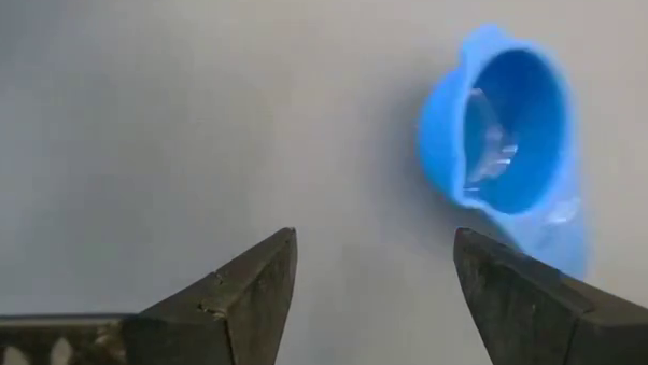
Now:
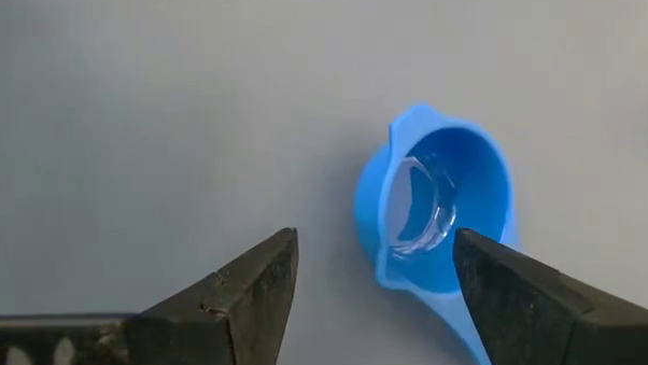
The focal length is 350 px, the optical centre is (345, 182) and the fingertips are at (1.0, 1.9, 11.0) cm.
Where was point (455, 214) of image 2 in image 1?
[517, 144]
